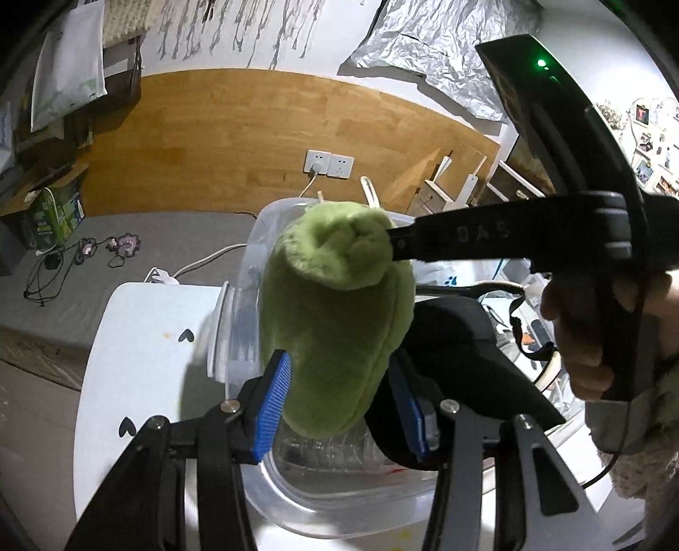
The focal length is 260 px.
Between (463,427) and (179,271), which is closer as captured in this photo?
(463,427)

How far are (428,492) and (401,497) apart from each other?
0.047 ft

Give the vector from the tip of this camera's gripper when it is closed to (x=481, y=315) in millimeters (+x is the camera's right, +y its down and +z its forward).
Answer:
(130, -12, 81)

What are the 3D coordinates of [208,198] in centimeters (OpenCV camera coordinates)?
(-47.2, -33.6, 82.8)

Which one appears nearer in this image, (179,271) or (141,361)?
(141,361)

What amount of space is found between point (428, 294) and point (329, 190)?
0.749m

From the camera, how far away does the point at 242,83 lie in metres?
0.570

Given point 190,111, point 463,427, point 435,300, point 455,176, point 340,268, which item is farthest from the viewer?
point 455,176

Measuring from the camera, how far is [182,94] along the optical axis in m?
0.533

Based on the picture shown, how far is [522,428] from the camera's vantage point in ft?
0.199

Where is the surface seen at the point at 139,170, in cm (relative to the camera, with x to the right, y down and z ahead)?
(-71.2, -43.3, 66.0)

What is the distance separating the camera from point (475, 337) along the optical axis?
7.76 inches

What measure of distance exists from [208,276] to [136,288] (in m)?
0.319

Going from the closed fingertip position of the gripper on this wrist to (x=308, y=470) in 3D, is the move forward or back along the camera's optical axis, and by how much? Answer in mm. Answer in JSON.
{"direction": "forward", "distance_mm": 108}

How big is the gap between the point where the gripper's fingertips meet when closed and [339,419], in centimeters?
5.1

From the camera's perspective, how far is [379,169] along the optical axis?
88.3 cm

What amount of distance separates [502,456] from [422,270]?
0.240m

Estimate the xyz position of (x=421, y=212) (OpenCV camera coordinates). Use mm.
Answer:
(320, -299, 940)

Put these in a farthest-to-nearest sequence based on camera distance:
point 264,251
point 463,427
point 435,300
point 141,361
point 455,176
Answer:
point 455,176, point 141,361, point 435,300, point 264,251, point 463,427

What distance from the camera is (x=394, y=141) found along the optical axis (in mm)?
807

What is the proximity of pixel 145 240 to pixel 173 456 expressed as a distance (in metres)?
0.892

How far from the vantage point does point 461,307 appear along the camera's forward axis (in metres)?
0.210

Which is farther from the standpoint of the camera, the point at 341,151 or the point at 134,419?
the point at 341,151

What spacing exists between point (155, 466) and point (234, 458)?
2.6 cm

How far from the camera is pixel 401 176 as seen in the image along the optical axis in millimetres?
911

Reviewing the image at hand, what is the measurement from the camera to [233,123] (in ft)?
2.168

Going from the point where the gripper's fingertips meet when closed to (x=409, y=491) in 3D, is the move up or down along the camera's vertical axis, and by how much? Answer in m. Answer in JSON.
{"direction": "down", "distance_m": 0.066}
